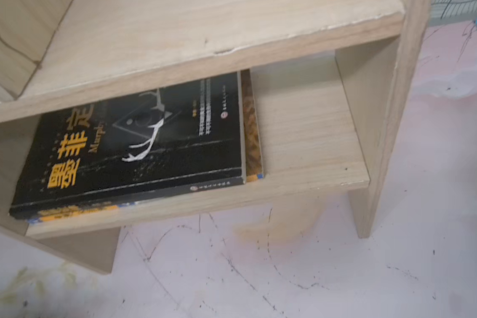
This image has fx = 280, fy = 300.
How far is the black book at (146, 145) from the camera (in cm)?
26.9
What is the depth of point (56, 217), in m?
0.26
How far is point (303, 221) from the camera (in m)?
0.35
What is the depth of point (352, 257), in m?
0.32
